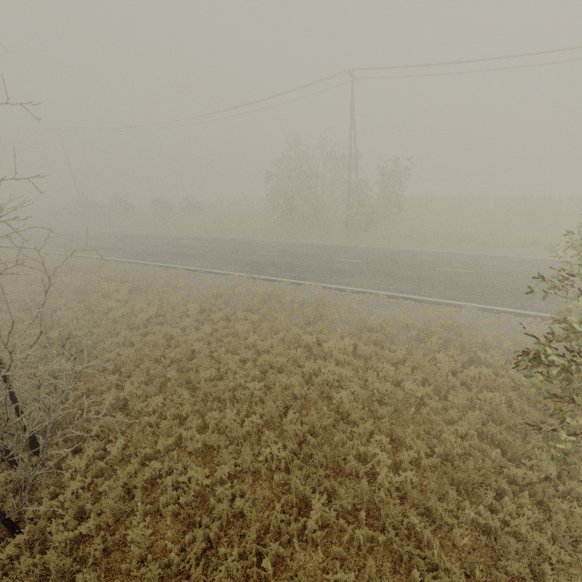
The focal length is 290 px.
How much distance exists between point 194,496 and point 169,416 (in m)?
2.54

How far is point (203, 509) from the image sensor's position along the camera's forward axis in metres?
5.61

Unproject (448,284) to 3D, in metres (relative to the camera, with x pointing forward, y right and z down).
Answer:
(14.05, 7.62, -0.33)

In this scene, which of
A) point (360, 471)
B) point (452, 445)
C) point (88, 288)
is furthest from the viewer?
point (88, 288)

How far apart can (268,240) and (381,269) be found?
10979 mm

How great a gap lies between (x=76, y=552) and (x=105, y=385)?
15.8 ft

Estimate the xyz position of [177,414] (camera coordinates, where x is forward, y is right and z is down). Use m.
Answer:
(8.33, -3.24, 3.53)

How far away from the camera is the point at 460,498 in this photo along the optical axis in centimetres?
569

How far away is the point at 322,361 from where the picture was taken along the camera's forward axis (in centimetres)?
991

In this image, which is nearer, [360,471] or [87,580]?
[87,580]

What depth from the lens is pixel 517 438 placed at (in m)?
7.02

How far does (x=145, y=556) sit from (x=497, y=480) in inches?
277

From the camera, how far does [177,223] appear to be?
3428cm

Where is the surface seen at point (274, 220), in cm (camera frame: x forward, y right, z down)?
(3183, -184, -771)

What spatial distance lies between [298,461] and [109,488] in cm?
429

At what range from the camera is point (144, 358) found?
10.7m

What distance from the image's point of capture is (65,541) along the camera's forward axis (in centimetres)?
557

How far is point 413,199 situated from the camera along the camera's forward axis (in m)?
31.5

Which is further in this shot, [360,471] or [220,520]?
[360,471]

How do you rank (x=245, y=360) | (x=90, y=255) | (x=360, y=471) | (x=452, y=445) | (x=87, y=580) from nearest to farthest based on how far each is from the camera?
(x=87, y=580)
(x=360, y=471)
(x=452, y=445)
(x=245, y=360)
(x=90, y=255)

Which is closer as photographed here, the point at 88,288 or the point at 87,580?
the point at 87,580
